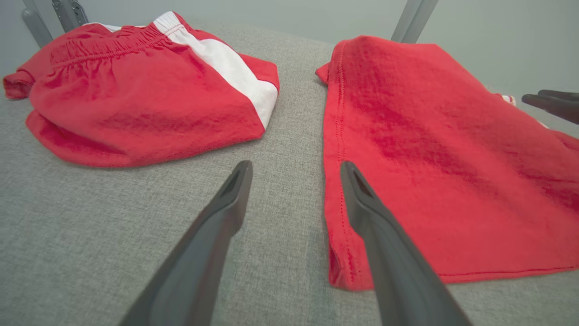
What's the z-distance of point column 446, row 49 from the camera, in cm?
60.6cm or so.
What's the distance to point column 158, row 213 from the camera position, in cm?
Close to 13.3cm.
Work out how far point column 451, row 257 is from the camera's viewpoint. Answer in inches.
Point column 451, row 257 sits about 5.4in away.
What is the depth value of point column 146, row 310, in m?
It's about 0.051m away.
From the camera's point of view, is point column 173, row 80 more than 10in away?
No.
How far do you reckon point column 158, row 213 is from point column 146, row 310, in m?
Roughly 0.094m in a straight line.
